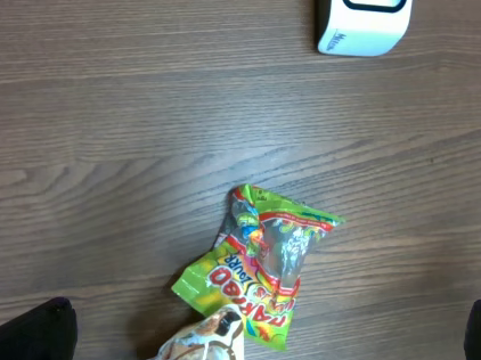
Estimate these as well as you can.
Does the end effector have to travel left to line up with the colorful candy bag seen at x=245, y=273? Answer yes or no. yes
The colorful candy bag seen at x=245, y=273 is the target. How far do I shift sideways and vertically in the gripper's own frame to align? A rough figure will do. left by 1 inch, down by 6 inches
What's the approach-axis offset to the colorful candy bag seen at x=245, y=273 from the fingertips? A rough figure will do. 9 inches
